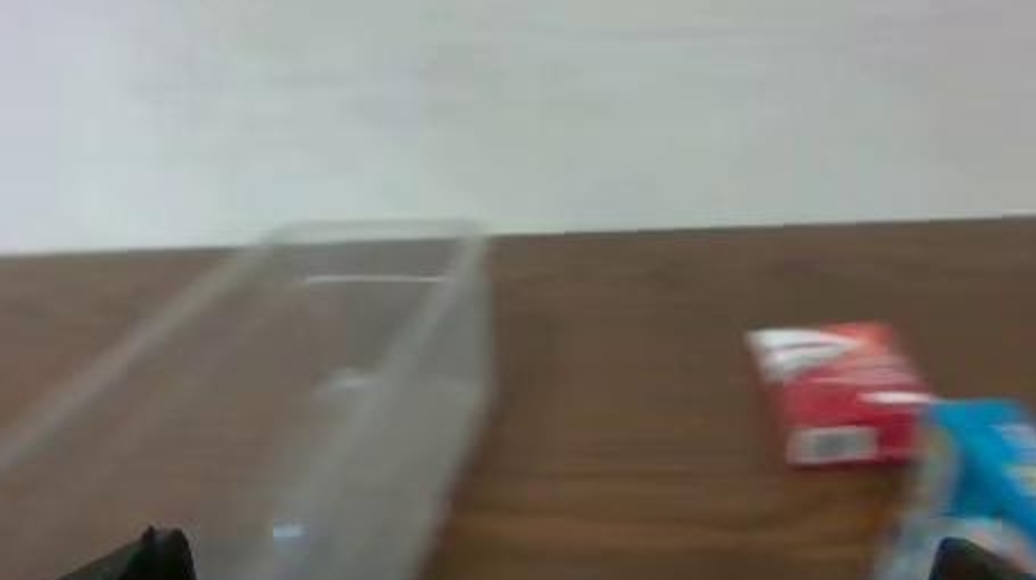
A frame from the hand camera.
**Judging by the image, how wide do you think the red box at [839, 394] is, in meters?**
0.070 m

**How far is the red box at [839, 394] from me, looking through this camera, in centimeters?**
34.3 cm

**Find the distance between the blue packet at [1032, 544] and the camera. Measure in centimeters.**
18.1 cm

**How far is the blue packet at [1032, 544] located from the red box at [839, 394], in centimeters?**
16.5 cm

